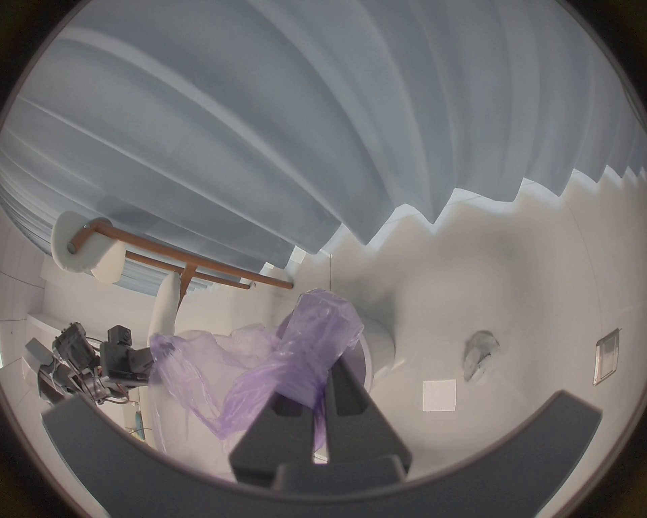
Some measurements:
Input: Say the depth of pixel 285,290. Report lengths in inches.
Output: 28.7
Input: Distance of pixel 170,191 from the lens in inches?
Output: 14.1
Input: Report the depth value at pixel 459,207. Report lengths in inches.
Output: 16.3
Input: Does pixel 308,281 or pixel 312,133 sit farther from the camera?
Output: pixel 308,281
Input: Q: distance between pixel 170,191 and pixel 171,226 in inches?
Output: 8.3
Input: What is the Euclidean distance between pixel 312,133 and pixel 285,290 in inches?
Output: 23.7
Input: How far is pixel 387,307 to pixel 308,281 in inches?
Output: 12.5
